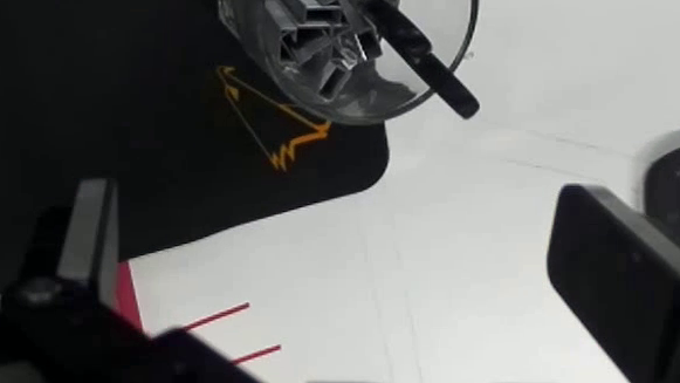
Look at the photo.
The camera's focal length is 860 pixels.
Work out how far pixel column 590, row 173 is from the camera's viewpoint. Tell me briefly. I'd say 19.7 inches.
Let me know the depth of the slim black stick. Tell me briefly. Around 11.3 inches.
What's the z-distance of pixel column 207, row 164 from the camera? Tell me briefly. Close to 16.6 inches.
